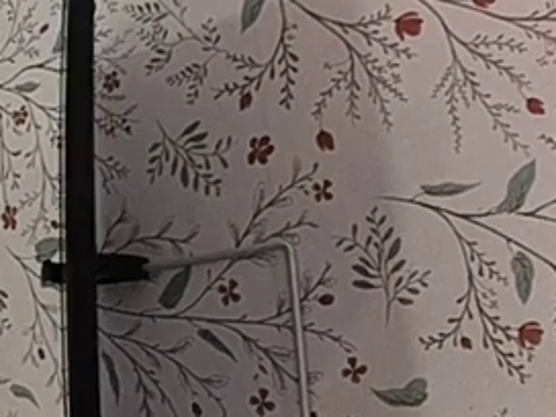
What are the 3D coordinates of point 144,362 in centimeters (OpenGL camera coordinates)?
(-7.7, -9.1, -39.9)

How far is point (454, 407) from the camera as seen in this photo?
0.311 metres

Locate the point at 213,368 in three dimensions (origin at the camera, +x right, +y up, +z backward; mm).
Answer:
(-34, -88, -375)

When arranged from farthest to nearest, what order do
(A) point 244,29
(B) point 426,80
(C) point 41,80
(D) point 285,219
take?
(C) point 41,80 → (A) point 244,29 → (D) point 285,219 → (B) point 426,80

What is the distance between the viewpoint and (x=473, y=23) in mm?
332

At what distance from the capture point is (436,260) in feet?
1.070

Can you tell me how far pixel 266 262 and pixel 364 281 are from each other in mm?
56

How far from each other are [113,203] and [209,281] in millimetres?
88

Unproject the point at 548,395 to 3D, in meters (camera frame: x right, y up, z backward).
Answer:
(0.122, -0.084, -0.291)

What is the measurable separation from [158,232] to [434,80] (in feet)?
0.593

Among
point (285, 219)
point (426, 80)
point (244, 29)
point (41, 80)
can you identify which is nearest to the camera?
point (426, 80)

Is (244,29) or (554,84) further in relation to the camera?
(244,29)

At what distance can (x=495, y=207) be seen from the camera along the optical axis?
31.6cm

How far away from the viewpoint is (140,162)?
0.422 metres

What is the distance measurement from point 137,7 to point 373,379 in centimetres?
28.0

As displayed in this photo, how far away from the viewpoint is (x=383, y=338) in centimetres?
33.3

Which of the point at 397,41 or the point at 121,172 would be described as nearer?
the point at 397,41

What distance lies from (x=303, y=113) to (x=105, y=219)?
14.7 cm

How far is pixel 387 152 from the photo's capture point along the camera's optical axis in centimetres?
34.6

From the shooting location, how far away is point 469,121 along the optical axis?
1.075ft

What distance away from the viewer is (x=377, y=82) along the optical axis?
354 mm

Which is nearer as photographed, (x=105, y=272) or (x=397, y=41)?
(x=397, y=41)

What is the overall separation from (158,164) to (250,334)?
119 millimetres
